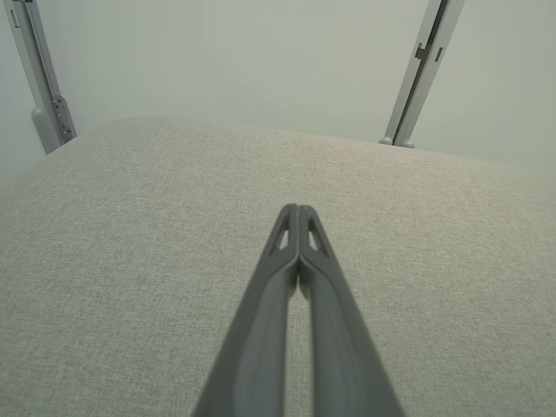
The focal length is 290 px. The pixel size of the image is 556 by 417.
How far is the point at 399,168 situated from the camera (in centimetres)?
39.8

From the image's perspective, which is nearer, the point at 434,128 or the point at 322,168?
the point at 322,168

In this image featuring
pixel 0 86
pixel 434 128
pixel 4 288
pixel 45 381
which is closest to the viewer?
pixel 45 381

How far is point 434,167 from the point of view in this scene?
0.42 m

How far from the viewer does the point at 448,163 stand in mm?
439

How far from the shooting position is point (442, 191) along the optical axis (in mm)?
356

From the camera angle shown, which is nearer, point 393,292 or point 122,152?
point 393,292

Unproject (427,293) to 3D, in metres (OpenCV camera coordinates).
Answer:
(0.126, 0.072, 0.232)

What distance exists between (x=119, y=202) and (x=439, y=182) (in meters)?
0.40

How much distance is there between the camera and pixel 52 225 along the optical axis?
0.26 metres

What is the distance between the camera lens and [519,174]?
438mm

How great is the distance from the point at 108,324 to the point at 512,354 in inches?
11.56

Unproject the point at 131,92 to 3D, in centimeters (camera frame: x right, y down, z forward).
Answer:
(-42.5, -33.9, 82.0)

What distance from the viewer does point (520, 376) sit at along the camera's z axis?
191 millimetres

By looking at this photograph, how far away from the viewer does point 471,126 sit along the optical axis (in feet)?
2.66

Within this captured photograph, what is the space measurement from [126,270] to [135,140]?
240 mm

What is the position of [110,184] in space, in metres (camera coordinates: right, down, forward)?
(-0.181, -0.026, 0.311)

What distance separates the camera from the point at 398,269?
248 millimetres

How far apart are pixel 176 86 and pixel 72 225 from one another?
66.3 centimetres

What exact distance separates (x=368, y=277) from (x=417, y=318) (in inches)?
1.86

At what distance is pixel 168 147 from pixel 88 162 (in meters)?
0.10

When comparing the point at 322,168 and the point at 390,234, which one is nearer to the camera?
the point at 390,234

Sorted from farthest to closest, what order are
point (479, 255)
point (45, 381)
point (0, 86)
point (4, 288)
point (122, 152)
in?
1. point (0, 86)
2. point (122, 152)
3. point (479, 255)
4. point (4, 288)
5. point (45, 381)
